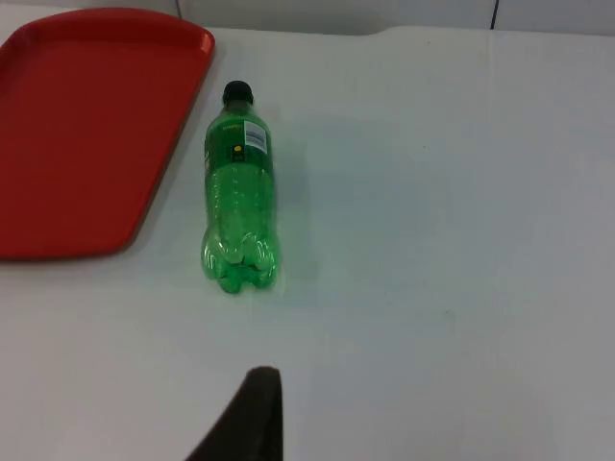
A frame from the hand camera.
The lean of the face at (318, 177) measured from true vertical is 90 degrees.
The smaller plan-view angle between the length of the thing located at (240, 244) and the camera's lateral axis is 87 degrees.
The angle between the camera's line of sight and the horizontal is 48 degrees.
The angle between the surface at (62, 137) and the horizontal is 0 degrees.
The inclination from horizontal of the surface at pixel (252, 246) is 39 degrees.
